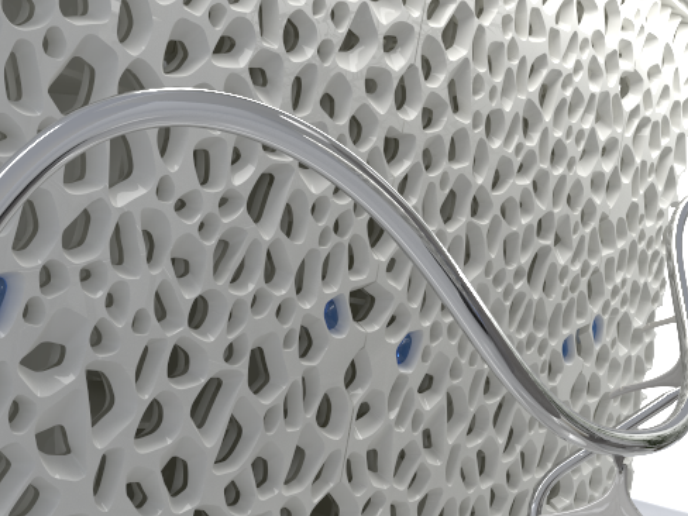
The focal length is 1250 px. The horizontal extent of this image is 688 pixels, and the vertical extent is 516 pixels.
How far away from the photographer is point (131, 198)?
10.9 feet

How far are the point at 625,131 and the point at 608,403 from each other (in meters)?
1.40

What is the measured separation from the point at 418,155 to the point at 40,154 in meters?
2.85

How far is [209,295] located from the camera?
371 cm

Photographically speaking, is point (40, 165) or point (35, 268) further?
point (35, 268)

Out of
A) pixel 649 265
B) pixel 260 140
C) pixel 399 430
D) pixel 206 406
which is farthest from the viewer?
pixel 649 265

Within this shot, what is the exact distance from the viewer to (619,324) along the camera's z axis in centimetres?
658

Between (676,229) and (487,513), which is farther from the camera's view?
(487,513)

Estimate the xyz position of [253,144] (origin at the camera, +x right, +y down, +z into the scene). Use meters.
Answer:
(-0.27, -0.34, 3.76)

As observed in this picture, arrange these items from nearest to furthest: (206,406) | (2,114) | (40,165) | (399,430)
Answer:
(40,165) → (2,114) → (206,406) → (399,430)

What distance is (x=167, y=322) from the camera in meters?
3.57

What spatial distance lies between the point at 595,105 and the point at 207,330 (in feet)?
9.10

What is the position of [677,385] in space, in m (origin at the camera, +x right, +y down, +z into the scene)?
(1.05, 0.40, 3.97)

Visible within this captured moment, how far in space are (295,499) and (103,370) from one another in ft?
3.52

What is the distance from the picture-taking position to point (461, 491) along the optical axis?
5197 mm

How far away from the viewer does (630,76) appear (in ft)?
20.4

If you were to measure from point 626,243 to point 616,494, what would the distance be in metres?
3.76

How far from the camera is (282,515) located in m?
4.29

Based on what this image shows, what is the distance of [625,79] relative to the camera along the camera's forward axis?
6268 mm

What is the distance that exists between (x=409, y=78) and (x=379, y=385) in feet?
3.65

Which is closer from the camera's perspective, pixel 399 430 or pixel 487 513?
pixel 399 430

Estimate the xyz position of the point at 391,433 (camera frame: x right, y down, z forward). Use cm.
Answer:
(18, 65, 466)

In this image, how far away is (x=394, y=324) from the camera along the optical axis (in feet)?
15.2
